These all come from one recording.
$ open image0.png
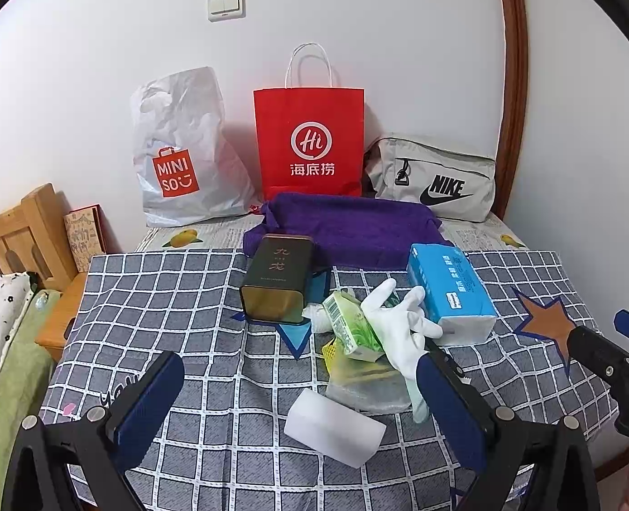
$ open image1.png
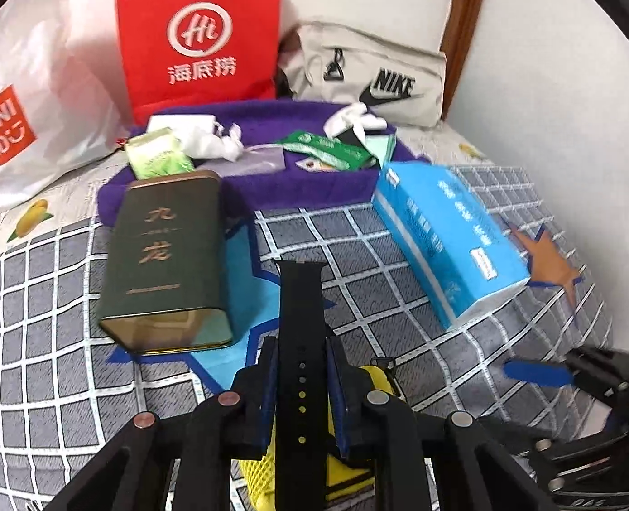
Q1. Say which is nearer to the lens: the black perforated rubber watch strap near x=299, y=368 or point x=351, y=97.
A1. It's the black perforated rubber watch strap near x=299, y=368.

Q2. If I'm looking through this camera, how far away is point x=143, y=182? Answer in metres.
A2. 0.182 m or so.

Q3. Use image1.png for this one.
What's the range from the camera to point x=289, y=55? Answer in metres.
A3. It's 0.386 m away.

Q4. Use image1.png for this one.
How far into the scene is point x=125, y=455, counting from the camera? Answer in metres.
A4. The camera is 0.046 m from point x=125, y=455.

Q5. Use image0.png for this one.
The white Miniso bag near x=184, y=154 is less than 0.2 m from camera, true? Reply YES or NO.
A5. NO

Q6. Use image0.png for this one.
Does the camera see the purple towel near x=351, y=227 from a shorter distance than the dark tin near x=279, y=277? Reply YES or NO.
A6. NO

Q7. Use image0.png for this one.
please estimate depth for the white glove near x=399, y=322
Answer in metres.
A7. Around 0.252 m.

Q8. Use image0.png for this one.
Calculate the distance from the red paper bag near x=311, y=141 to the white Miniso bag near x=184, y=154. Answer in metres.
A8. It's about 0.260 m.

